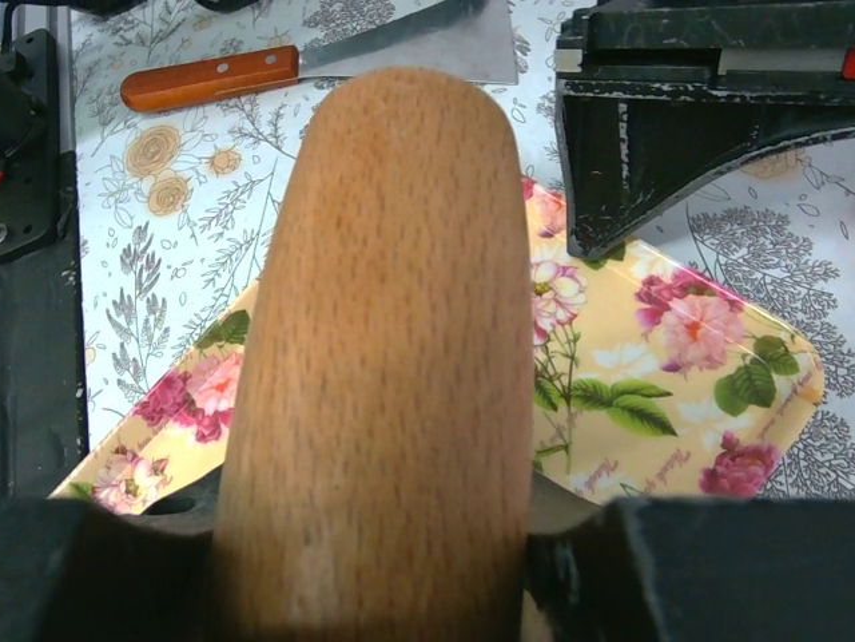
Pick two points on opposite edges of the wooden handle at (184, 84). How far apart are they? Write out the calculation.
True span ≈ 11.3 cm
Edge pixels: (122, 96), (298, 65)
Apparent span = √((298 - 122)² + (96 - 65)²) = 179 px
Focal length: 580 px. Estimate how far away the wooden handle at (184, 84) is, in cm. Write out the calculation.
Depth = focal length · true span / apparent span = 580 · 11.3 / 179 = 36.6 cm
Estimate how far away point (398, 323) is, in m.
0.057
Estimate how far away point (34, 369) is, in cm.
31.5
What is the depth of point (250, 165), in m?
0.333
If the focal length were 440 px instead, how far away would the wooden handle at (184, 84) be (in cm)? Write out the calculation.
Depth = focal length · true span / apparent span = 440 · 11.3 / 179 = 27.8 cm
